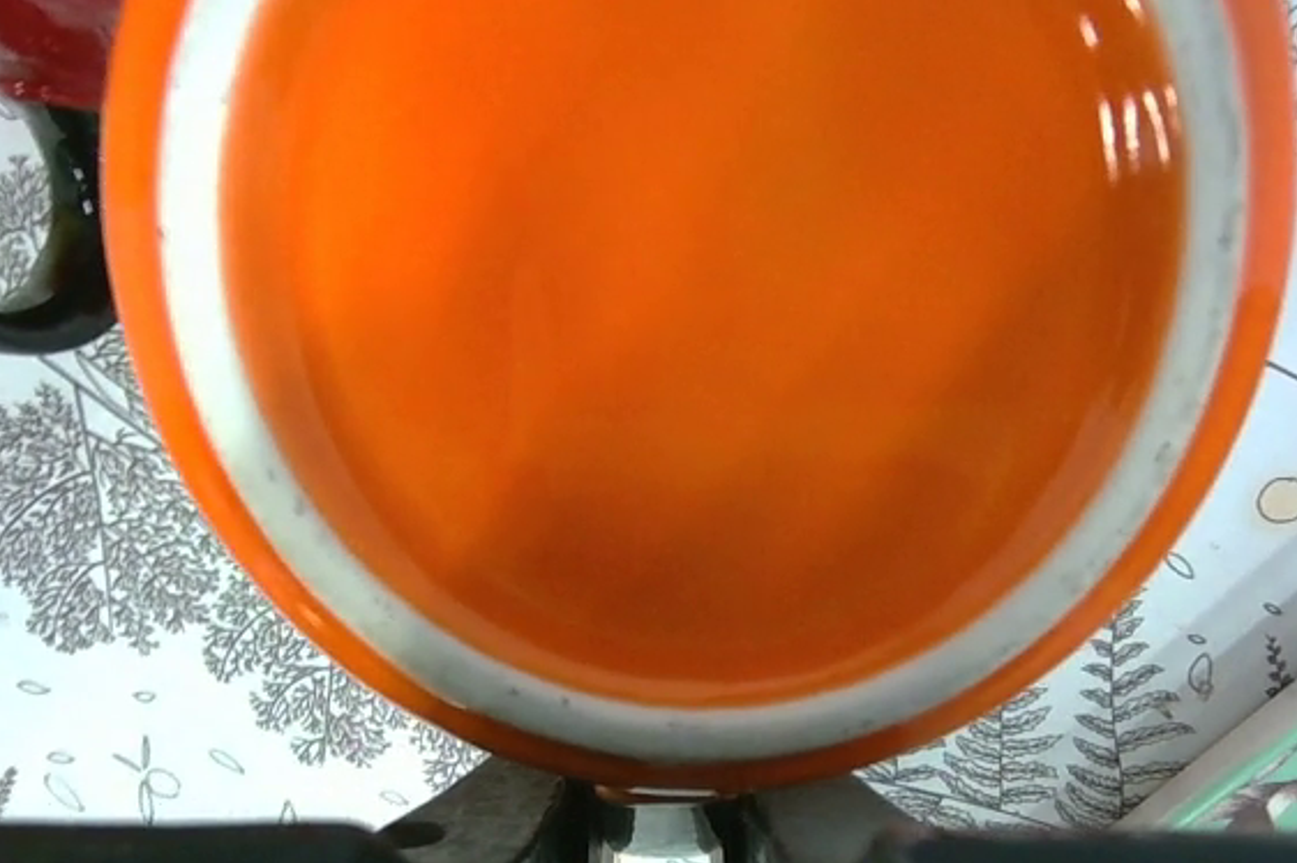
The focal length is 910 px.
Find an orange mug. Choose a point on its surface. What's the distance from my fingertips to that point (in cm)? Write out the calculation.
Where the fingertips would meet: pixel (658, 672), depth ≈ 14.9 cm
Orange mug: pixel (698, 384), depth ≈ 9.0 cm
Ahead = object depth - fingertip depth = 9.0 - 14.9 = -5.9 cm
Right of the fingertips ≈ 0.5 cm
Down from the fingertips ≈ -3.6 cm
Distance = √(ahead² + right² + down²) = √((-5.9)² + 0.5² + (-3.6)²) = 6.9 cm
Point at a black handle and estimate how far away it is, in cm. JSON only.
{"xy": [63, 308], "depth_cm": 12.4}
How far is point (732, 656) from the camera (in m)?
0.09
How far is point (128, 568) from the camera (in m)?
0.16
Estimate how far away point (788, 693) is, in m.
0.09
